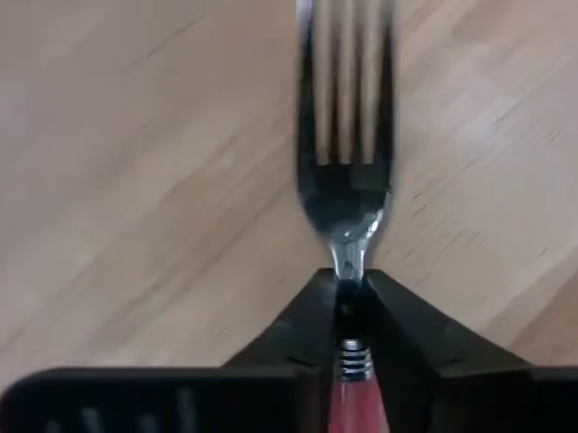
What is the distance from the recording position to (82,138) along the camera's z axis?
4.26 inches

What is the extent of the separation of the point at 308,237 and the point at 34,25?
9.1 centimetres

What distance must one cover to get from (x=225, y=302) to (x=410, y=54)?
0.08m

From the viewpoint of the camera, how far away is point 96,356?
0.11 m

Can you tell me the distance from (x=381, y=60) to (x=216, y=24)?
1.75 inches

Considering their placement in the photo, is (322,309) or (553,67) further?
(553,67)

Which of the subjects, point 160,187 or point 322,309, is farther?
point 160,187

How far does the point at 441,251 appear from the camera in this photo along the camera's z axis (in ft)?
0.35

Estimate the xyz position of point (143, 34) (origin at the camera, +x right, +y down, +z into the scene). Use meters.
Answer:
(-0.038, -0.048, 0.105)

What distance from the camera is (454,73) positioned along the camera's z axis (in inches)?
4.00

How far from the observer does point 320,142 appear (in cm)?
9.4

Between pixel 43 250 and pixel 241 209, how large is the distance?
0.182ft

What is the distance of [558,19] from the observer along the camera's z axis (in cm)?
9.9

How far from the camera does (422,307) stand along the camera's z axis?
0.257 feet

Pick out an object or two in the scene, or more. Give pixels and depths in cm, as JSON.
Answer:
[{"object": "red handle", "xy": [351, 407], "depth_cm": 9.8}, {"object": "red-handled fork", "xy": [343, 195], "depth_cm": 9.3}]

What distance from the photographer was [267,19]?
103mm

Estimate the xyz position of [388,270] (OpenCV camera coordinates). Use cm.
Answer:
(2.8, 1.5, 10.7)
